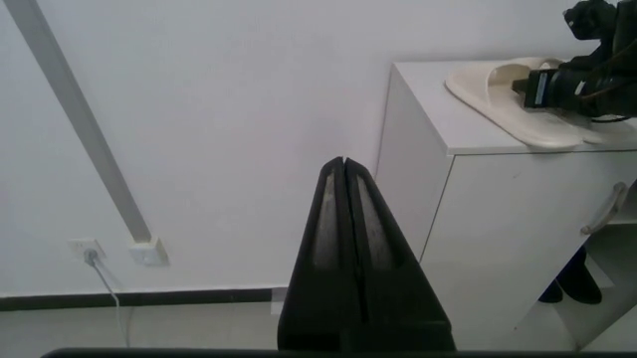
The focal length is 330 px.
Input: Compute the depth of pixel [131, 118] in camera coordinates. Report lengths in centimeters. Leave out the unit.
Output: 53.2
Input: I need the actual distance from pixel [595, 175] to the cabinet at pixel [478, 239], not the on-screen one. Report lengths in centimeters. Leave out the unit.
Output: 12.9
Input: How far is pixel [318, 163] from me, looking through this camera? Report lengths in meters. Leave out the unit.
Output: 0.602
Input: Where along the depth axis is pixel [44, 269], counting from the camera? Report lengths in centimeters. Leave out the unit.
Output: 77.1
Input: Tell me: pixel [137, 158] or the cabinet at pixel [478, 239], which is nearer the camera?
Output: cabinet at pixel [478, 239]
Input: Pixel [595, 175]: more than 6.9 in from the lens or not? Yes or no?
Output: Yes
